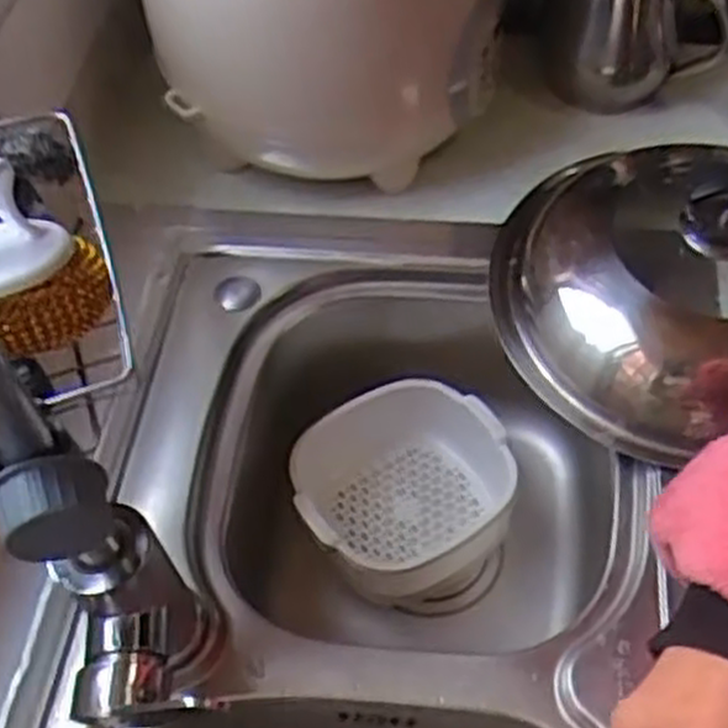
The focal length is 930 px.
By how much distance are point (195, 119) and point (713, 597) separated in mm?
560

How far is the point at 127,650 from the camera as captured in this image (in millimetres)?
459

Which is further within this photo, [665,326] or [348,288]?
[348,288]

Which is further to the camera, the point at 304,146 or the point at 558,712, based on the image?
the point at 304,146

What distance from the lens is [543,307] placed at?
2.296ft

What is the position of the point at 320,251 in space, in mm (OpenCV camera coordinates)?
(-30, -83, 722)

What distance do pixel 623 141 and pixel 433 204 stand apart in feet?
0.55

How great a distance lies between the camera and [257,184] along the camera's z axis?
29.48 inches

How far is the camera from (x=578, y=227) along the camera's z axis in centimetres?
68.2

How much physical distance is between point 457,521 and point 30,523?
1.374ft

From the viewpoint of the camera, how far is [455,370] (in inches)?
30.07

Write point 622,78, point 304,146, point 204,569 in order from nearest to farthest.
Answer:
point 204,569
point 304,146
point 622,78

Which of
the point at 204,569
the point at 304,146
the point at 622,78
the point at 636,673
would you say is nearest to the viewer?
the point at 636,673

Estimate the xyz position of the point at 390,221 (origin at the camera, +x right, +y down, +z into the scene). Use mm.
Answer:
(23, -109, 734)

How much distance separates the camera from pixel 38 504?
364 mm

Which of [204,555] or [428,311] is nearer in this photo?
[204,555]

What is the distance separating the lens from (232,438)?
63.3cm

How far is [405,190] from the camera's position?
29.20 inches

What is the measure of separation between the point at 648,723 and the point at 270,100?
1.810 feet

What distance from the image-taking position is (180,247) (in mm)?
729

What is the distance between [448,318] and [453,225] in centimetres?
7.2

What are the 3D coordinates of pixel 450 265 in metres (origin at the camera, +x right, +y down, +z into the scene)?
(0.067, -0.073, 0.704)

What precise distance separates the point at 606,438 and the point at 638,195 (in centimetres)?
21.0
